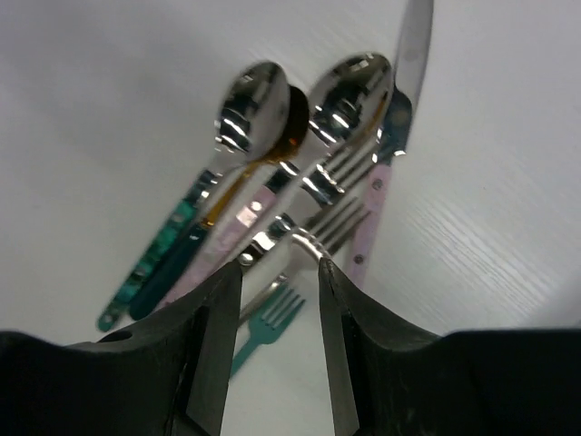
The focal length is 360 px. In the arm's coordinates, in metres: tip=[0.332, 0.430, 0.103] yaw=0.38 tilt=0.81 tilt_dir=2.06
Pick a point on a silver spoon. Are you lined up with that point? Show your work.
Silver spoon: at (251, 120)
Where the gripper would land, going straight down: (299, 243)
Offset right in the picture: about -0.025 m
Offset up in the picture: about 0.072 m
Picture right, in the arm's axes = (cos(yaw), sin(yaw)) = (cos(0.38), sin(0.38)) = (0.929, 0.371)
Picture up, in the arm's axes = (-sin(yaw), cos(yaw)) = (-0.371, 0.929)
Move = offset right * picture right + offset up * picture up = -0.025 * (0.929, 0.371) + 0.072 * (-0.371, 0.929) = (-0.050, 0.058) m
Target = tip + move = (0.332, 0.430) + (-0.050, 0.058) = (0.282, 0.488) m
Distance to move = sqrt((-0.050)^2 + 0.058^2) = 0.077 m
Lined up (within 0.02 m)? 0.077 >= 0.02, so no
